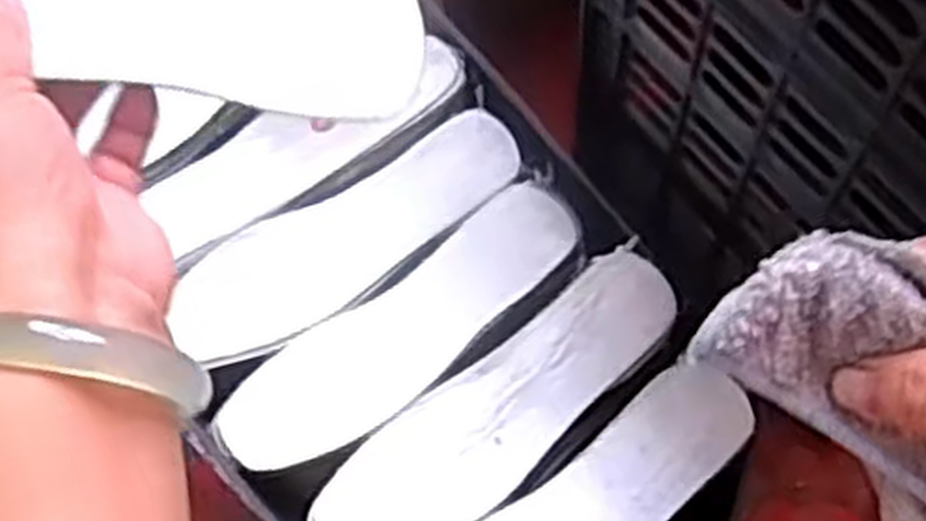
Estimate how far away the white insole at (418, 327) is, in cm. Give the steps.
Endpoints: (233, 459), (572, 214)
Actual size ≈ 24.1 cm
Apparent size = √((572 - 233)² + (459 - 214)²) = 418 px
Focal length ≈ 1140 px
Depth = focal length × actual size / apparent size = 1140 × 24.1 / 418 = 65.7 cm
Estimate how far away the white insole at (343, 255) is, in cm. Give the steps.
Endpoints: (176, 342), (512, 139)
Actual size ≈ 23.4 cm
Apparent size = √((512 - 176)² + (342 - 139)²) = 393 px
Depth = focal length × actual size / apparent size = 1140 × 23.4 / 393 = 67.9 cm
